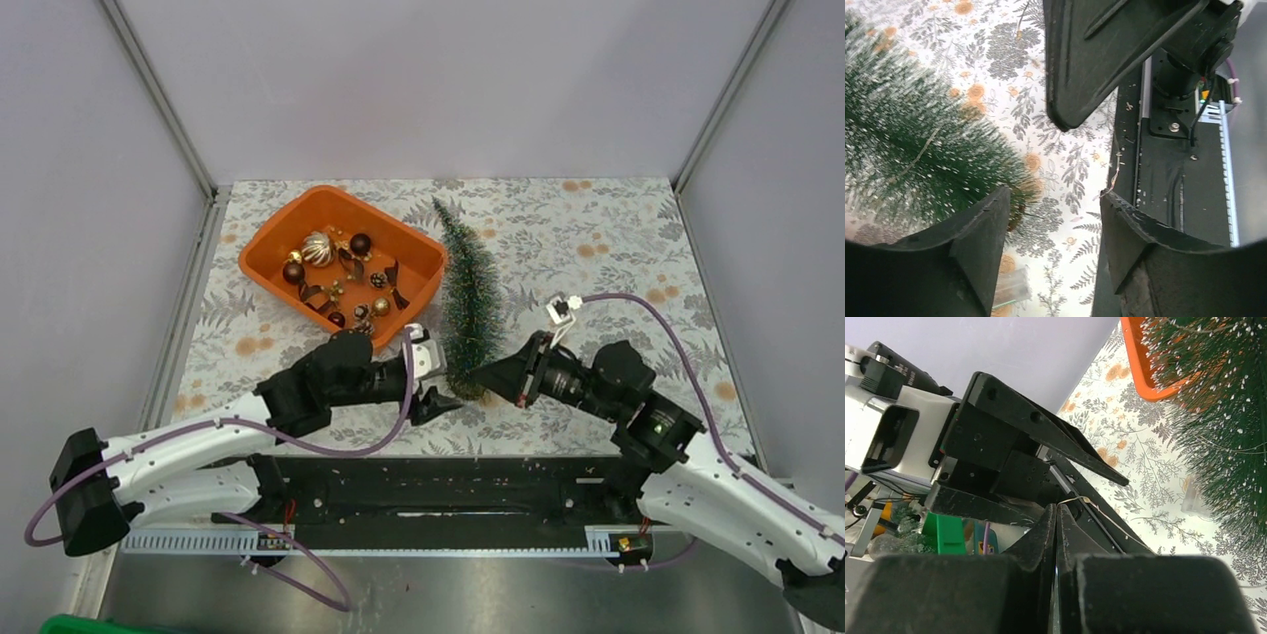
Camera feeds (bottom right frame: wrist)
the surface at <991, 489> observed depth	202 millimetres
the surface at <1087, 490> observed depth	530 millimetres
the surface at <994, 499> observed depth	188 millimetres
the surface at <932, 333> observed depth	608 millimetres
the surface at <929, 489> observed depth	782 millimetres
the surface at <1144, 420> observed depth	477 millimetres
